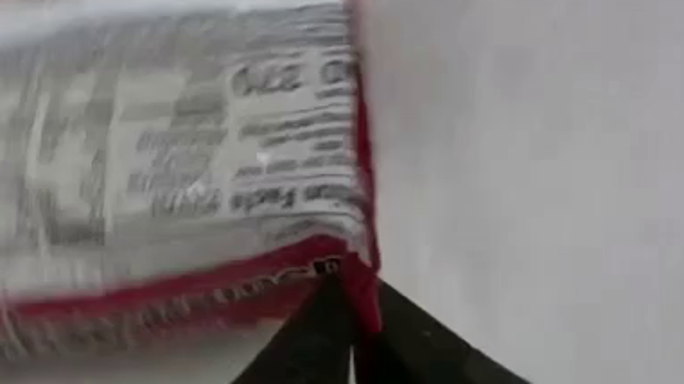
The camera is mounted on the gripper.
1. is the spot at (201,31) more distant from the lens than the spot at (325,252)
yes
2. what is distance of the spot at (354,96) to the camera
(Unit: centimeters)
I'd estimate 11.7 cm.
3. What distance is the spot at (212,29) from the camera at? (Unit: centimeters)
It's about 12.6 cm away.
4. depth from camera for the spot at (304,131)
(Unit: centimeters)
I'd estimate 11.3 cm.
